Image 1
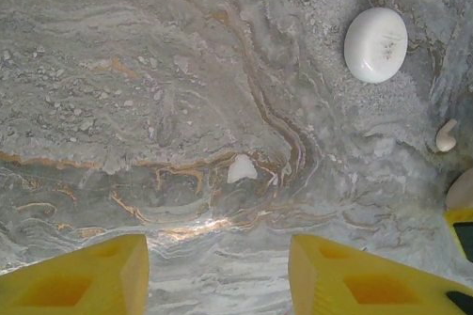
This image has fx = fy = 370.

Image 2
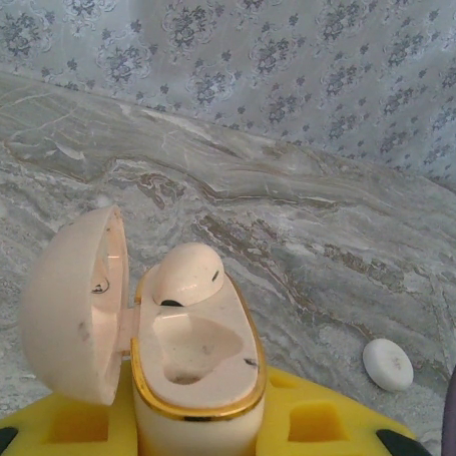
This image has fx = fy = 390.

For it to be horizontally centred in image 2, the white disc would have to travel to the left.
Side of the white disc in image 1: right.
